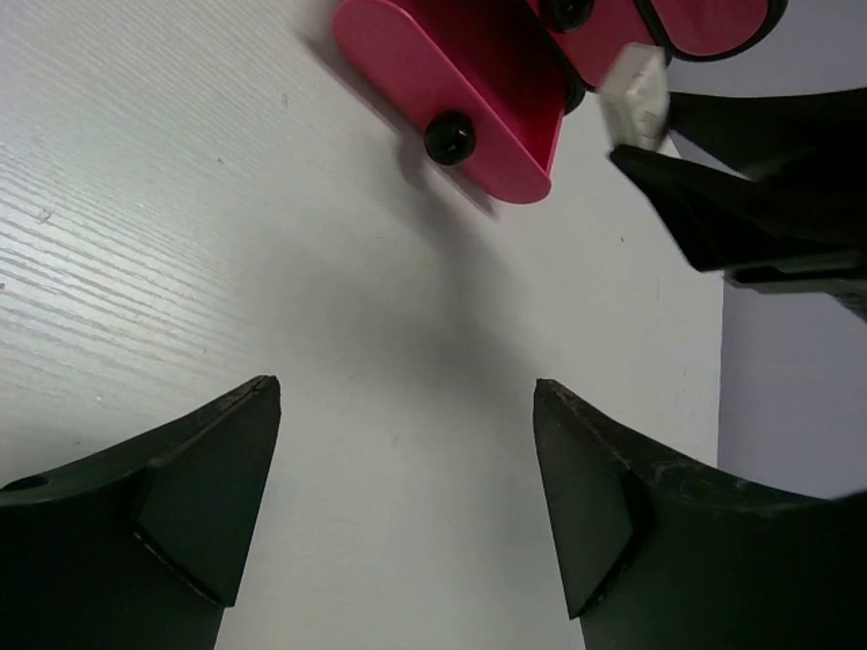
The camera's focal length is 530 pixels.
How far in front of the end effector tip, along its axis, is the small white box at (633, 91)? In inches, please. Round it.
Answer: I'd say 6 in.
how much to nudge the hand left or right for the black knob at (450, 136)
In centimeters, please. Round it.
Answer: From here, 2 cm right.
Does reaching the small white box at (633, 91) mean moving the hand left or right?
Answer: Right for the small white box at (633, 91).
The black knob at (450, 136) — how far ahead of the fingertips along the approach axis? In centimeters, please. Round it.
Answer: 20 cm more.
